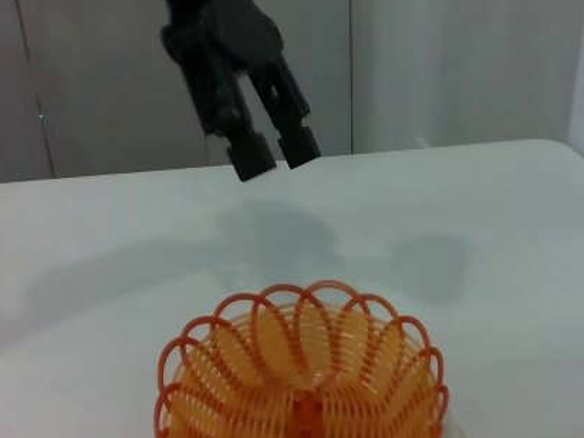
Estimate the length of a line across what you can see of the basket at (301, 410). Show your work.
Actual size ≈ 15.5 cm
Opposite edges: (157, 436), (447, 406)
Size in the image = √((447 - 157)² + (436 - 406)²) = 292 px
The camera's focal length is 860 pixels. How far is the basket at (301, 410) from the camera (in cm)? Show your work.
Distance from the camera = focal length · actual size / size in the image = 860 · 15.5 / 292 = 45.7 cm
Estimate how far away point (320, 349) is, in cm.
49.2
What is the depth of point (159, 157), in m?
2.125
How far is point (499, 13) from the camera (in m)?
1.476
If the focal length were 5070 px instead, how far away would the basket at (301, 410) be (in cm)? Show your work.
Distance from the camera = focal length · actual size / size in the image = 5070 · 15.5 / 292 = 269.1 cm
